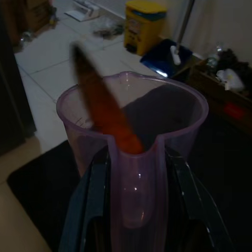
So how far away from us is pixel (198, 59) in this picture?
~49.2 inches
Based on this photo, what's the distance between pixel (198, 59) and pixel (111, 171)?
~51.6 inches
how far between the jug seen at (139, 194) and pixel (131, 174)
~0.4 inches
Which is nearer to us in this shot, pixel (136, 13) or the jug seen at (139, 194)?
the jug seen at (139, 194)
